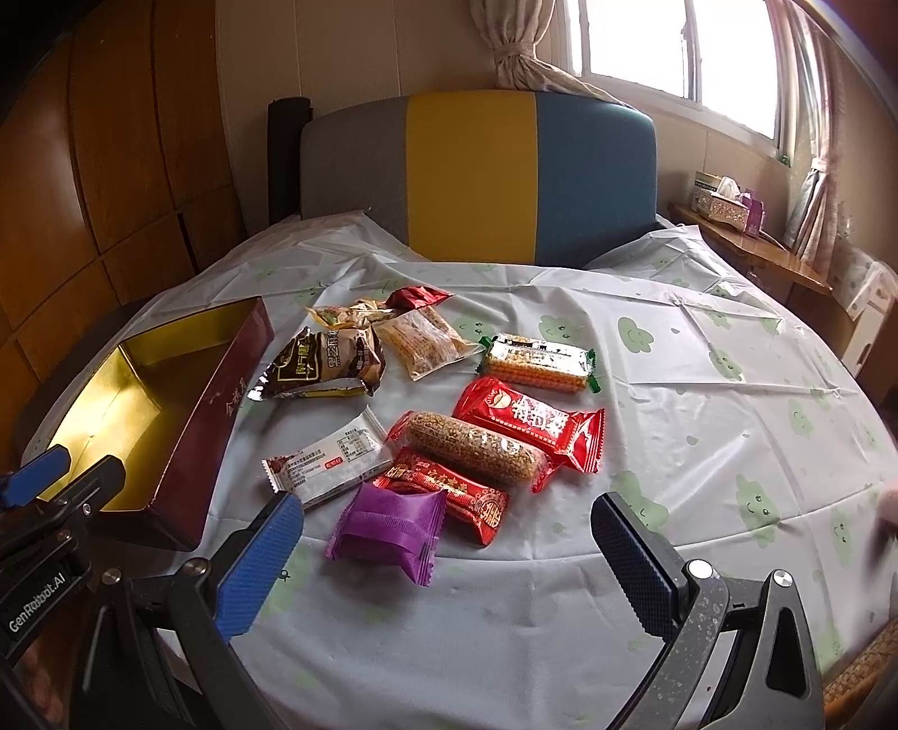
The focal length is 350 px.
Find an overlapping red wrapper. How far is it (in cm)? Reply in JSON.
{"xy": [568, 437], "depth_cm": 23.3}
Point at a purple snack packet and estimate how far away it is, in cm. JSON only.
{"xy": [391, 528], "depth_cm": 16.3}
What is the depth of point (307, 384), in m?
0.270
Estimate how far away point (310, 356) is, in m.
0.276
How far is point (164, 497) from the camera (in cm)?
15.0
